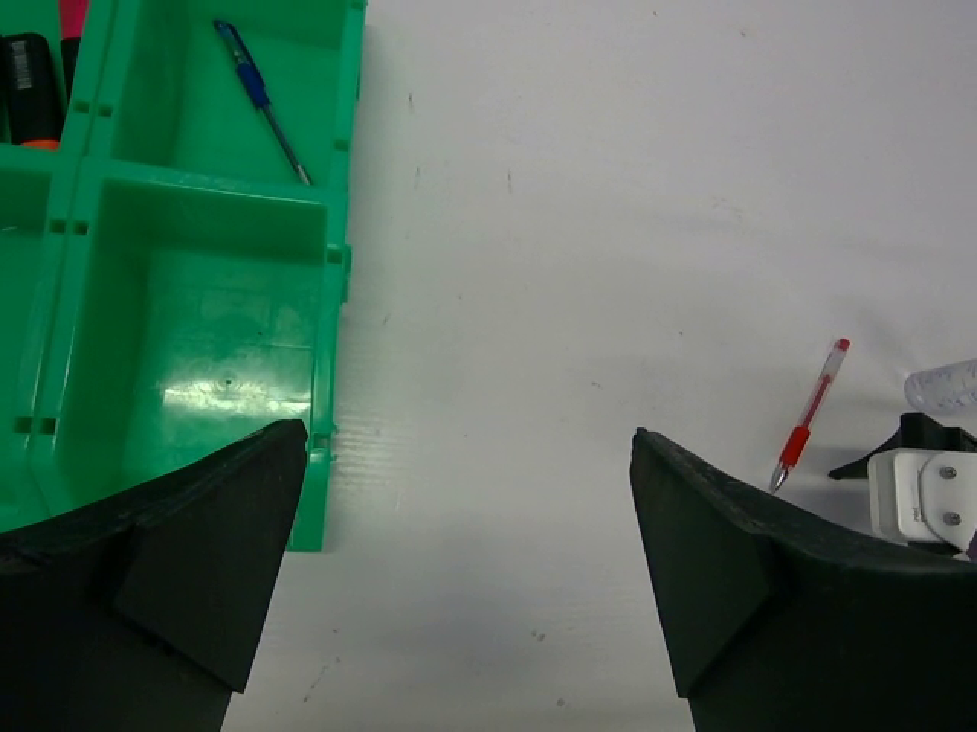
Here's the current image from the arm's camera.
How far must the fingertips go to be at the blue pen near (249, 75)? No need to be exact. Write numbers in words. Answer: Thirty-four centimetres.
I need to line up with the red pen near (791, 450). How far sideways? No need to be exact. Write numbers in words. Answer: Right twenty-two centimetres.
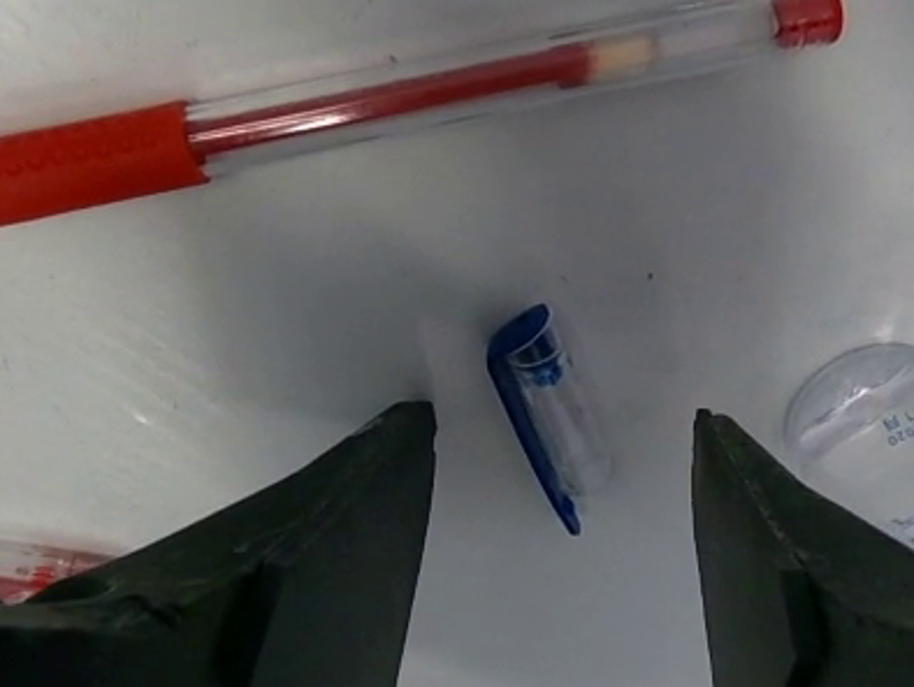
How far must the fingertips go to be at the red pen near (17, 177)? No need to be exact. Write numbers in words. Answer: Eight centimetres.
